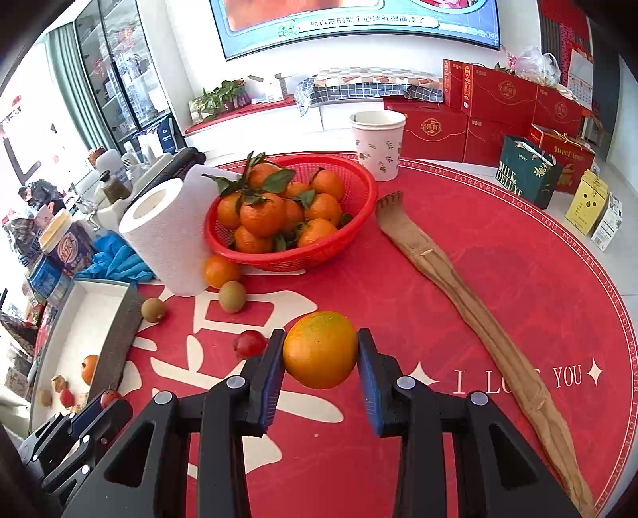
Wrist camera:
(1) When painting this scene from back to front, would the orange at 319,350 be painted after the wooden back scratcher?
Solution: yes
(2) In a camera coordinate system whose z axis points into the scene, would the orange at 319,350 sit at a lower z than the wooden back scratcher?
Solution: yes
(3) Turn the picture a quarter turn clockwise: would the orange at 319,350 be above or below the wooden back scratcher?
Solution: above
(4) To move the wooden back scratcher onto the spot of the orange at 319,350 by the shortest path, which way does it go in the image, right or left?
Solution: left
